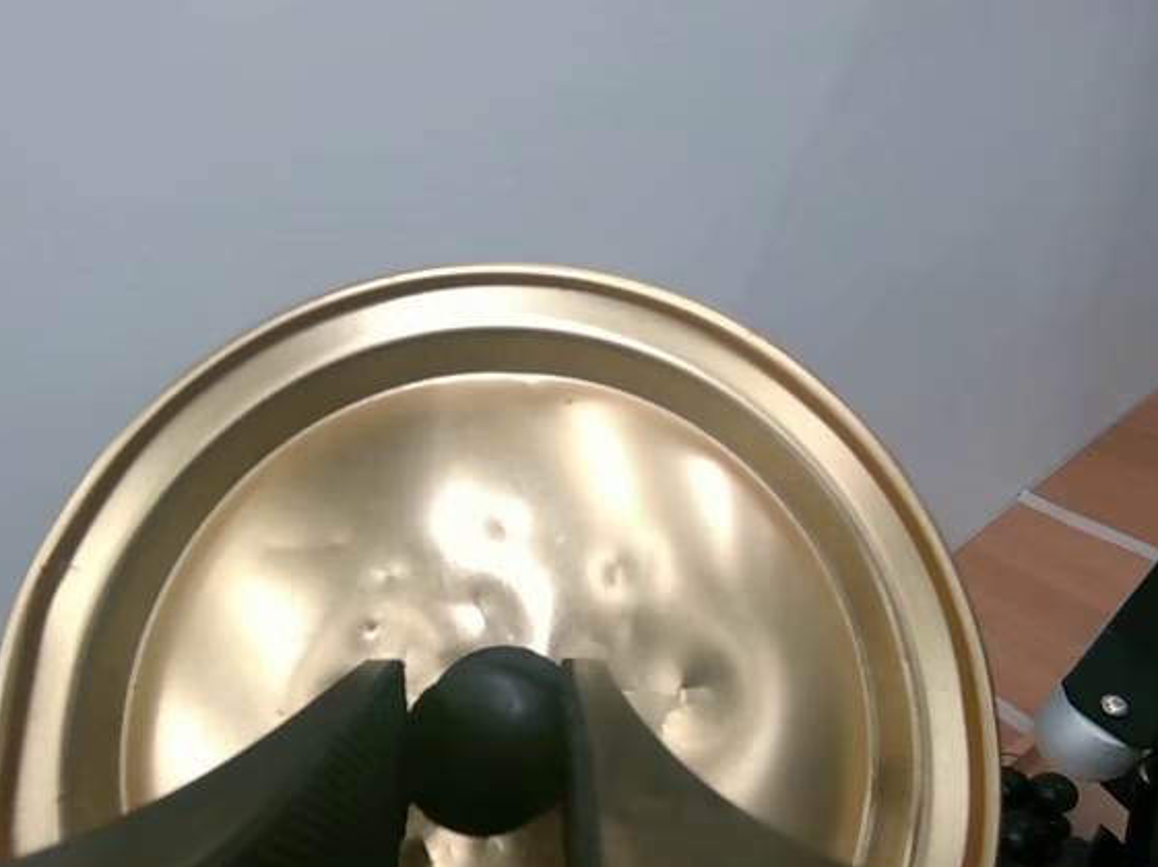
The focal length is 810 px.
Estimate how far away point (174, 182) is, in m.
0.30
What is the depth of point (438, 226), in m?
0.35
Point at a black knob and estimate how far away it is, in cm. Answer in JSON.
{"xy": [484, 742], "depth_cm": 11.7}
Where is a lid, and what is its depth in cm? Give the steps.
Pixel: (438, 463)
Edges: (45, 543), (979, 640)
Span in the image = √((979 − 45)² + (640 − 543)²) = 939 px
Actual span ≈ 16.0 cm
Depth = focal length × actual span ÷ span in the image = 810 × 16.0 ÷ 939 = 13.8 cm
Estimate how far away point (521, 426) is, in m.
0.15
